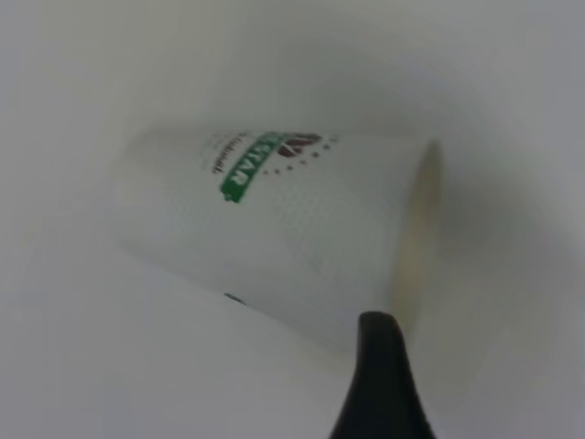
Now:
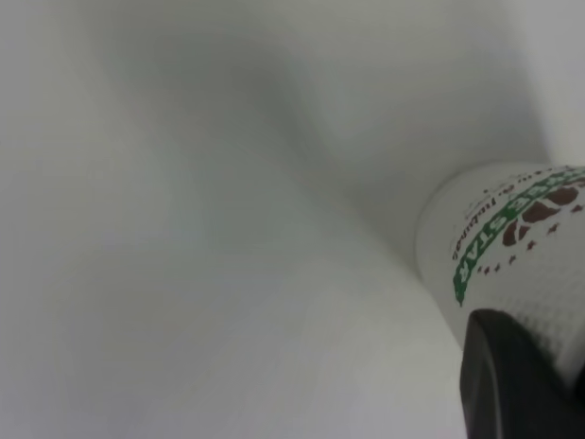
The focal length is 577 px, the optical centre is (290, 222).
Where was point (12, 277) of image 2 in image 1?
[49, 397]
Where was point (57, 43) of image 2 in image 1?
[57, 239]
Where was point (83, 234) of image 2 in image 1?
[86, 361]
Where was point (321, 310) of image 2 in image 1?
[255, 402]
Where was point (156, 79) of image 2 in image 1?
[116, 249]
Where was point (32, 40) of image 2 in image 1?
[44, 240]
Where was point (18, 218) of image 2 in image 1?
[48, 355]
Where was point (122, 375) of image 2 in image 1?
out of view
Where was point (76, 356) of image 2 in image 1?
out of view
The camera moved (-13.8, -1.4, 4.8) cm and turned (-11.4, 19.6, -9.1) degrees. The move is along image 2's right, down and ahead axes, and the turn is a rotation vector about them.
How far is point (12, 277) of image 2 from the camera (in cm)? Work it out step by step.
Same point in image 1: (49, 397)
Lens distortion: small
Corrected for the turn = (49, 397) rotated by (11.4, -19.6, 9.1) degrees = (-241, 238)
Disparity in x = -241 − 12 = -253 px
Pixels from centre = -241 − 290 = -531 px
Depth = (focal length × move right − pixels from centre × move ahead) ÷ disparity = (577 × (-13.8) − (-531) × 4.8) ÷ (-253) = (-7962.6 − (-2548.8)) ÷ (-253) = -5413.8 ÷ (-253) = 21.4 cm
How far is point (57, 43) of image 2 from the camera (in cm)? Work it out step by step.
Same point in image 1: (57, 239)
Lens distortion: small
Corrected for the turn = (57, 239) rotated by (11.4, -19.6, 9.1) degrees = (-221, 46)
Disparity in x = -221 − 57 = -278 px
Pixels from centre = -221 − 290 = -511 px
Depth = (focal length × move right − pixels from centre × move ahead) ÷ disparity = (577 × (-13.8) − (-511) × 4.8) ÷ (-278) = (-7962.6 − (-2452.8)) ÷ (-278) = -5509.8 ÷ (-278) = 19.8 cm
